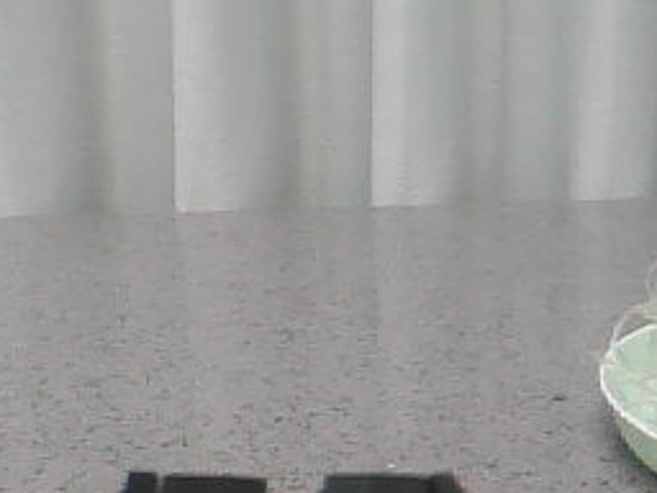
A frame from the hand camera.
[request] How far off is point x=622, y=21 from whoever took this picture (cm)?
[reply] 77.8 cm.
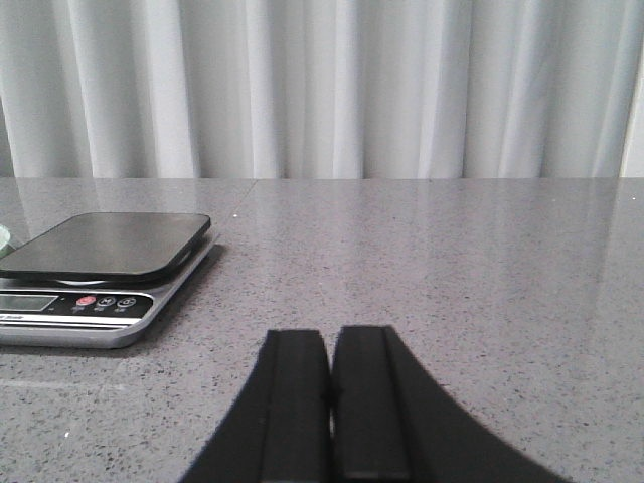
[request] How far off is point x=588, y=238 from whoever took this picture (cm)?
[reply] 51.5 cm.
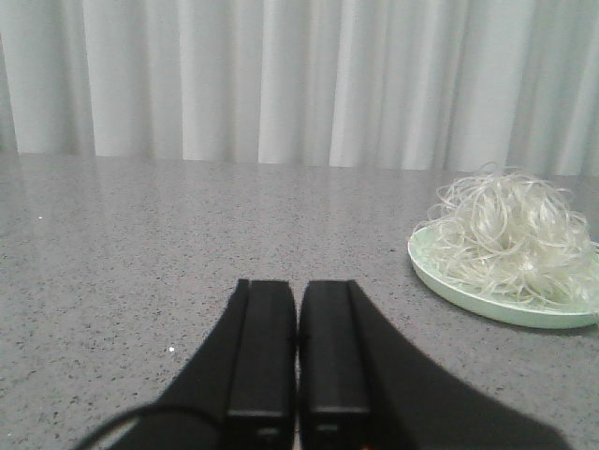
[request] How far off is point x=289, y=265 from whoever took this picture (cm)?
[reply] 44.3 cm.
